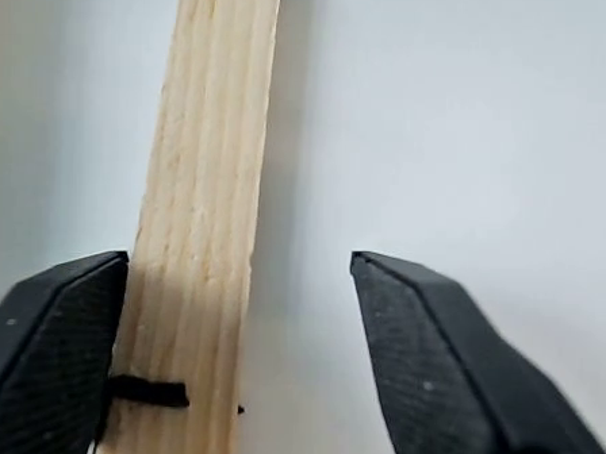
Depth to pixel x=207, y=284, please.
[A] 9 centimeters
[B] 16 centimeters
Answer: [A] 9 centimeters
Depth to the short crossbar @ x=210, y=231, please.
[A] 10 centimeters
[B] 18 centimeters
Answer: [A] 10 centimeters
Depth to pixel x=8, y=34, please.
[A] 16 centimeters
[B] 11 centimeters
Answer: [B] 11 centimeters
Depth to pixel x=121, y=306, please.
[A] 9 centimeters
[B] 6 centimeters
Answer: [A] 9 centimeters
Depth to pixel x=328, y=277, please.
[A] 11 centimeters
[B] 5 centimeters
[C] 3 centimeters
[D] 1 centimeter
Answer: [A] 11 centimeters
